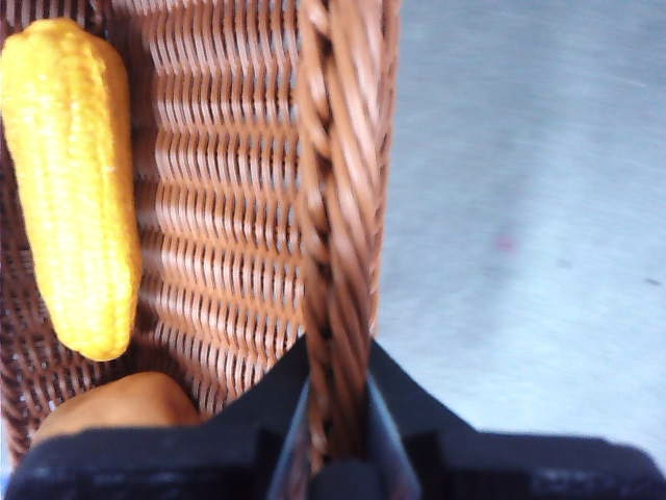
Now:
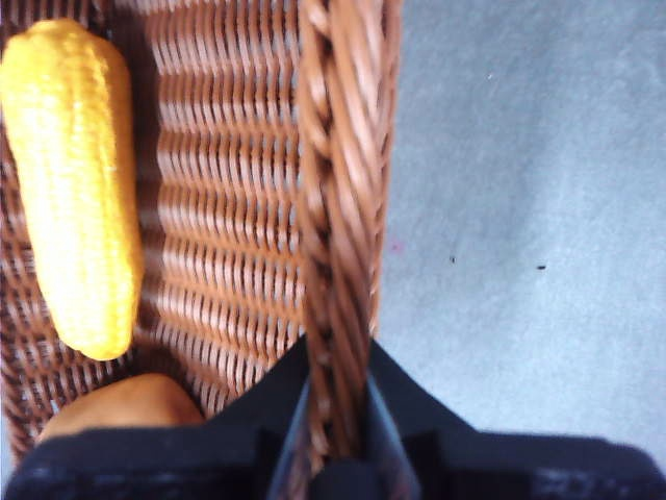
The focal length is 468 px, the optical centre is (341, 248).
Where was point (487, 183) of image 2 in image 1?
[601, 187]
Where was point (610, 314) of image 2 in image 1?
out of view
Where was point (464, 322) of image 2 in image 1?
[556, 325]
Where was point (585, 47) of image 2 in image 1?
out of view
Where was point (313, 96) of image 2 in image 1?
moved
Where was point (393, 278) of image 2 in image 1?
[490, 273]
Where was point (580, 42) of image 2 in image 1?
out of view
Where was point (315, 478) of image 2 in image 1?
on the gripper
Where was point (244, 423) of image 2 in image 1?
on the gripper
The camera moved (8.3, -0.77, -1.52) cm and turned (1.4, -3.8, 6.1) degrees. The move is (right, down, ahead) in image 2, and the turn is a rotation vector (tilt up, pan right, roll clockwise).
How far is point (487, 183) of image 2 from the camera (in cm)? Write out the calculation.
Match in image 1: (601, 187)
Lens distortion: small
With the camera's turn undone = (601, 187) rotated by (-1.4, 3.8, -6.1) degrees = (634, 166)
Parallax in x = 634 − 487 = 147 px
Pixels from centre = 634 − 341 = 293 px
Depth = (focal length × move right − pixels from centre × move ahead) / parallax = (468 × 8.3 − 293 × (-1.52)) / 147 = (3884.4 − (-445.36)) / 147 = 4329.76 / 147 = 29.5 cm
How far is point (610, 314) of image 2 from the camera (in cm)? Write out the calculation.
Match in image 1: out of view, so can't triangulate
Estimated depth ≈ 29.6 cm
